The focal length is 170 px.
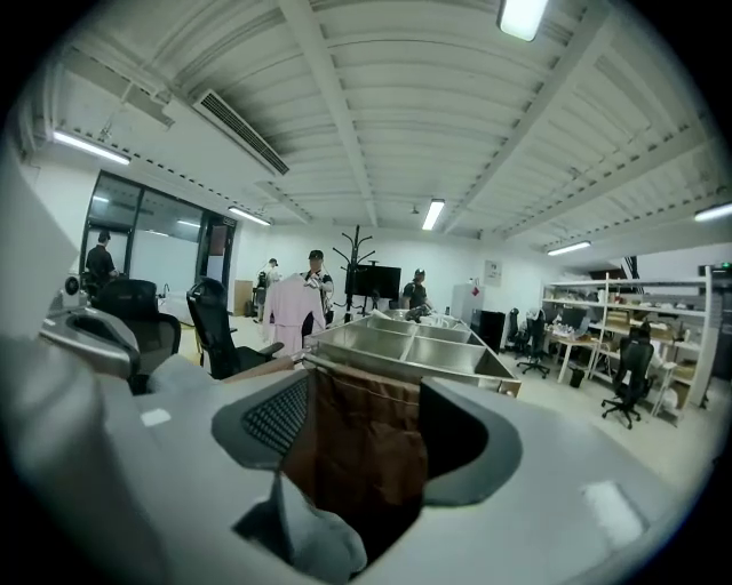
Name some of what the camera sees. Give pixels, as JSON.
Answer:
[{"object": "brown bag", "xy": [366, 440]}]

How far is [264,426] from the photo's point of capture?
7.1 cm
